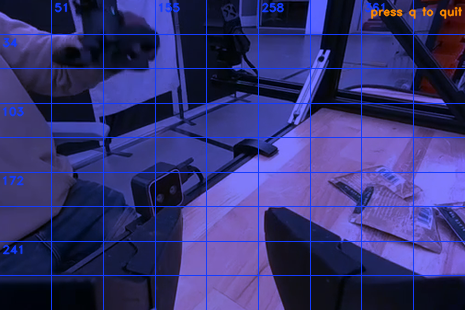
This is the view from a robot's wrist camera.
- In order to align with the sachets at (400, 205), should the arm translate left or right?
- right
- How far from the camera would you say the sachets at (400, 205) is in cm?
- ~30.7 centimetres
